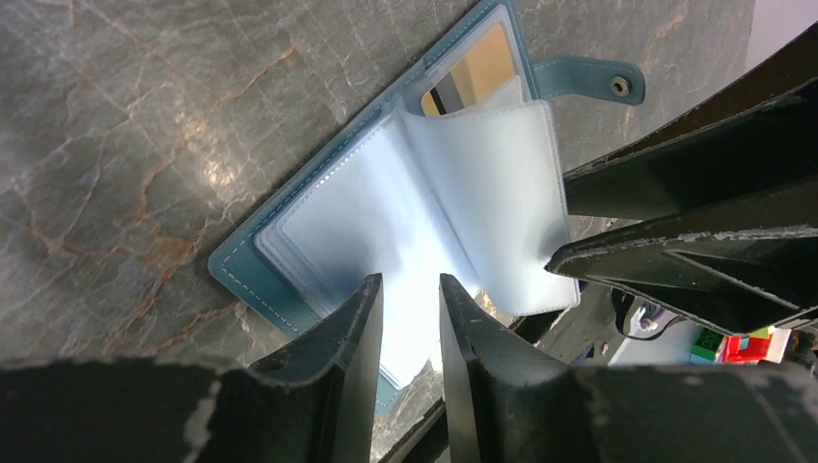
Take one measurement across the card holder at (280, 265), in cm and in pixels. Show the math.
Real size: about 10.5 cm
Opposite edges: (364, 108), (554, 308)
Apparent size = sqrt((554 - 364)^2 + (308 - 108)^2) = 276 px
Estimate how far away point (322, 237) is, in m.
0.133
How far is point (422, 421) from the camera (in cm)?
21.9
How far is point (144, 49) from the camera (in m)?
0.097
